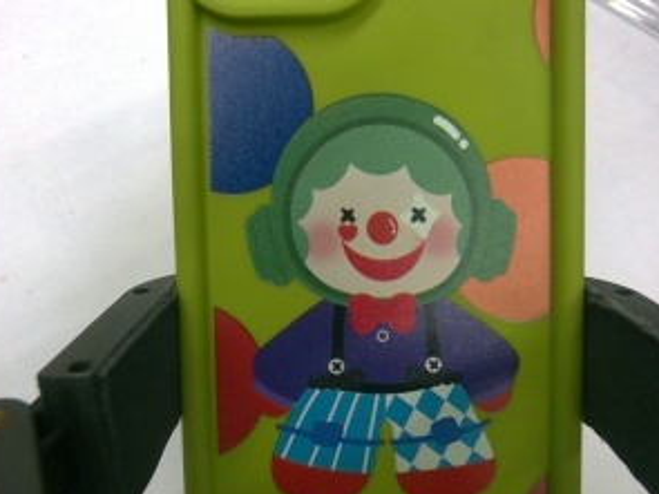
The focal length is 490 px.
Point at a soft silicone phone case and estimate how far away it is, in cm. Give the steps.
Pixel: (376, 119)
Endpoints: (177, 268), (579, 268)
Size in pixels = 579 - 177 = 402 px
Physical size: about 6.9 cm
Depth = focal length * physical size / size in pixels = 490 * 6.9 / 402 = 8.4 cm
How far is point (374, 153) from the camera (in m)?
0.081
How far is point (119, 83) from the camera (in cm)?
22.4
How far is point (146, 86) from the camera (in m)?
0.224
